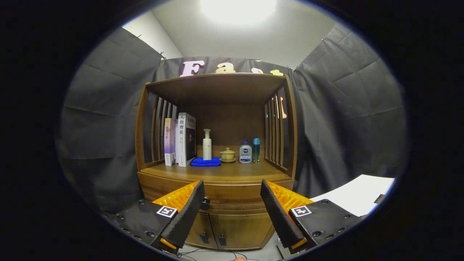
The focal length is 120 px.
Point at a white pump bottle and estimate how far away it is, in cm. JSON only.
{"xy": [207, 140], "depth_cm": 57.4}
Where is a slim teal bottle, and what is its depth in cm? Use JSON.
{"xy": [255, 157], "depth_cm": 59.0}
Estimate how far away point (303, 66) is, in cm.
112.7
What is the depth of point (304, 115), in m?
1.039
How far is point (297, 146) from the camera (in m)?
0.317
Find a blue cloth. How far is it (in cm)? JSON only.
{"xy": [198, 162], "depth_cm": 50.1}
